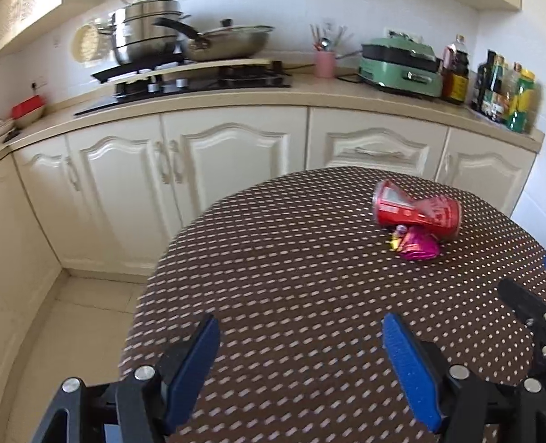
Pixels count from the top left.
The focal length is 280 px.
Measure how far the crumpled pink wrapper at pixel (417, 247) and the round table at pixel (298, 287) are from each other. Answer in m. 0.130 meters
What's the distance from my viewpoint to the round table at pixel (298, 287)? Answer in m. 0.250 meters
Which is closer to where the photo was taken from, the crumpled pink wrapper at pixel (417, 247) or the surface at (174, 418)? The surface at (174, 418)
